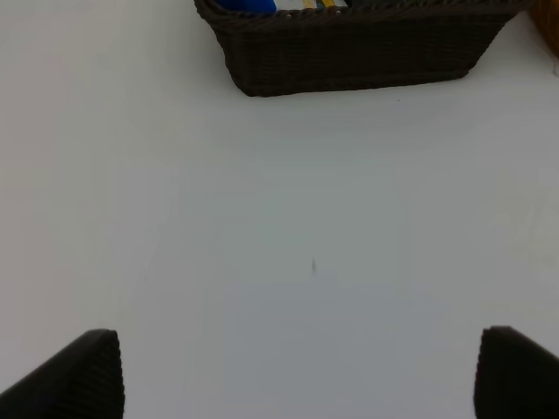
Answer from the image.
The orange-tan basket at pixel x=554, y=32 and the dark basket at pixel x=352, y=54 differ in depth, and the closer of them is the dark basket.
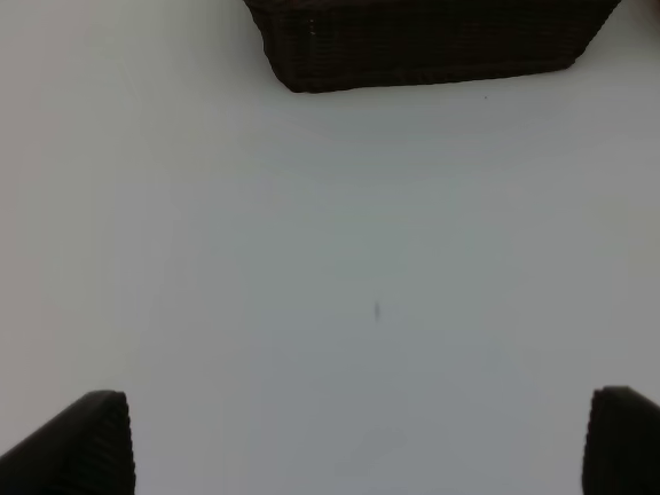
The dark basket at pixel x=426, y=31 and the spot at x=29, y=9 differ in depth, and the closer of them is the dark basket at pixel x=426, y=31.
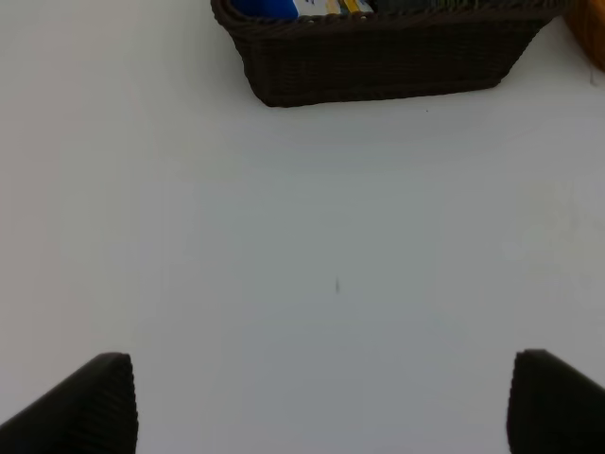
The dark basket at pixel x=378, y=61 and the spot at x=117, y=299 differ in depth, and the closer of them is the spot at x=117, y=299.
